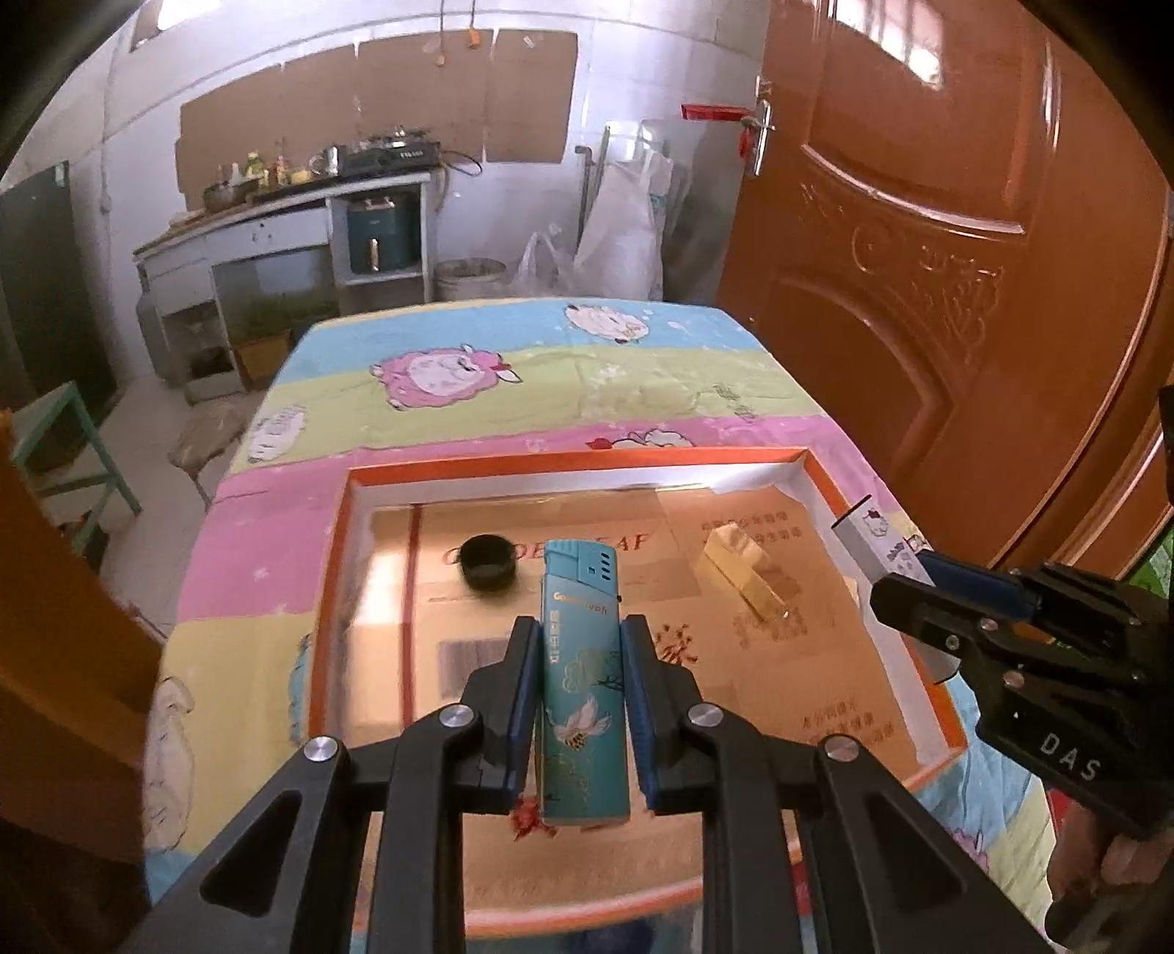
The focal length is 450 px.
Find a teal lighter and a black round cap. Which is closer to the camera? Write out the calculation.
Teal lighter: pixel (580, 730), depth ~ 10.4 cm
Black round cap: pixel (486, 558), depth ~ 22.4 cm
Depths: 10.4 < 22.4
Answer: teal lighter
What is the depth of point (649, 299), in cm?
128.6
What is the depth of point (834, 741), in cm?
6.6
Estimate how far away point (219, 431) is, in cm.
111.4
